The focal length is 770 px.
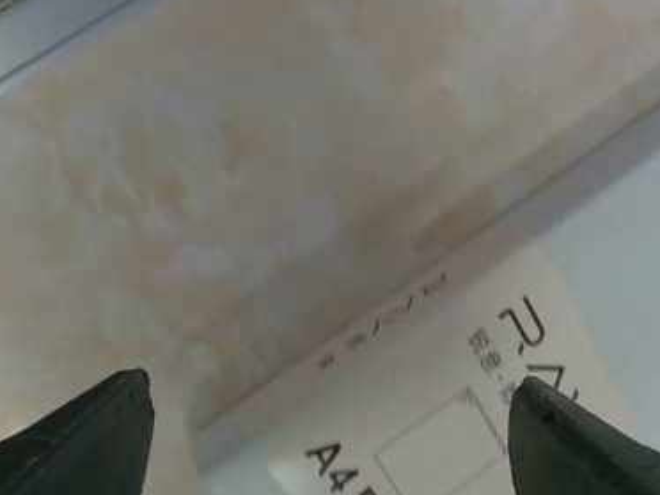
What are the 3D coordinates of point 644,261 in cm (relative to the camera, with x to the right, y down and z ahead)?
(8.3, 0.4, 20.2)

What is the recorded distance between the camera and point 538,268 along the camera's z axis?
0.607 feet

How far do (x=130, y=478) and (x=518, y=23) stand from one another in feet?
0.466

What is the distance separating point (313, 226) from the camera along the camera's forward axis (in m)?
0.187

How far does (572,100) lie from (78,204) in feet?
0.411

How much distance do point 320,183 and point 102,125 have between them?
52mm

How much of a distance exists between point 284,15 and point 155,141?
4.3 cm

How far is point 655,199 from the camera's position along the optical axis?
201mm

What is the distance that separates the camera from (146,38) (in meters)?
0.177

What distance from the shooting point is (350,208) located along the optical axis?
18.9 centimetres

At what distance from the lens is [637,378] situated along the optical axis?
0.203m

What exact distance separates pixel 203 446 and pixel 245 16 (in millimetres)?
101

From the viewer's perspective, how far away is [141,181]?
17.8cm

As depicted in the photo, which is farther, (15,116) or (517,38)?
(517,38)

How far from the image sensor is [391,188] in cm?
19.1

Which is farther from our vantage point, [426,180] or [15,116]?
[426,180]

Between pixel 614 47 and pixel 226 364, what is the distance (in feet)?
0.421

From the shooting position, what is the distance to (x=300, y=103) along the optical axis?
0.185 meters

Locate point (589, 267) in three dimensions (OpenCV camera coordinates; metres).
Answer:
(0.066, 0.005, 0.195)

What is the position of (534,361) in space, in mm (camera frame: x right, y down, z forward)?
(50, 28, 188)
